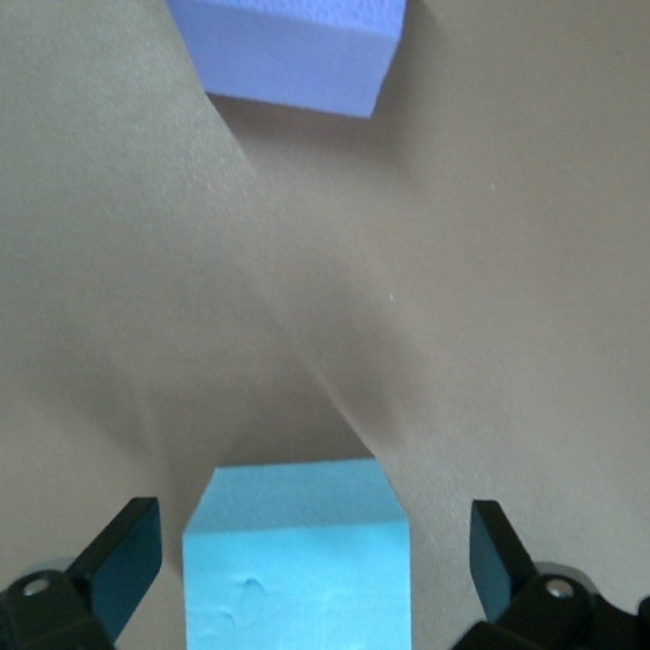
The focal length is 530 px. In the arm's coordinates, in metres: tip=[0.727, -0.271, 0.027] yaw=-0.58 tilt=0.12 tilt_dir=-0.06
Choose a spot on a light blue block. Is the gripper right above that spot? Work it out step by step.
Light blue block: pixel (297, 555)
Where the gripper would land: (315, 529)
Offset right in the image ~ -0.006 m
Offset up in the image ~ 0.005 m, ignoring height (the point only appears below the landing spot because of the viewpoint)
Image right, in the arm's axes = (cos(yaw), sin(yaw)) = (cos(-0.58), sin(-0.58)) = (0.836, -0.548)
Image up, in the arm's axes = (-sin(yaw), cos(yaw)) = (0.548, 0.836)
Move = offset right * image right + offset up * image up = -0.006 * (0.836, -0.548) + 0.005 * (0.548, 0.836) = (-0.002, 0.007) m
Goal = tip + move = (0.727, -0.271) + (-0.002, 0.007) = (0.725, -0.264) m
Length of the move = sqrt((-0.002)**2 + 0.007**2) = 0.007 m
Lined up (within 0.02 m)? 0.007 < 0.02, so yes
